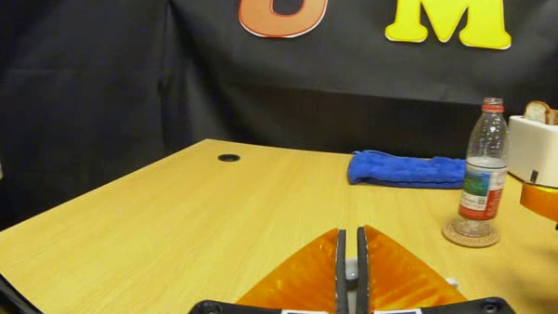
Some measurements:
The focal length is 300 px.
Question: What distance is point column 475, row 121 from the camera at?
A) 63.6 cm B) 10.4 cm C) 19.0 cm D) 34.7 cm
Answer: A

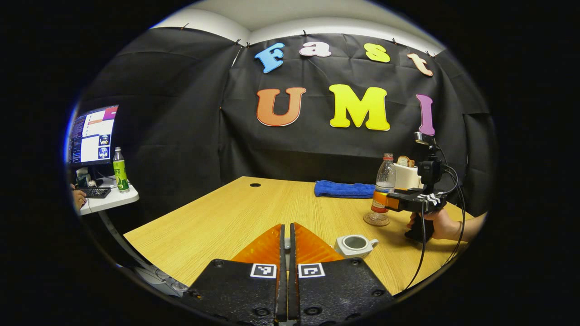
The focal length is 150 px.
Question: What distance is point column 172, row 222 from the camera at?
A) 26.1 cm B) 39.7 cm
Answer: A

